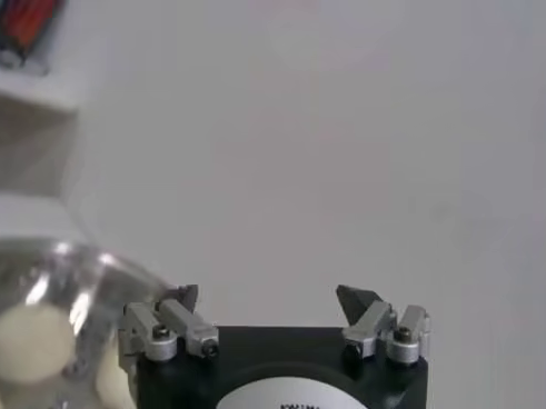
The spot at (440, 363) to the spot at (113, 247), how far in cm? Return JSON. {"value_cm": 58.2}
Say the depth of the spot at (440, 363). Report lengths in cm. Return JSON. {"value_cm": 42.6}
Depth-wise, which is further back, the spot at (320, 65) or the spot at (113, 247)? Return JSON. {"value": "spot at (113, 247)"}
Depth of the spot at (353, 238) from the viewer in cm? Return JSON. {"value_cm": 49.2}
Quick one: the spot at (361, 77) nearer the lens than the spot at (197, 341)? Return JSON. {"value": false}
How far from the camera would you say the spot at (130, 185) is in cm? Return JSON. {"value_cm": 77.6}
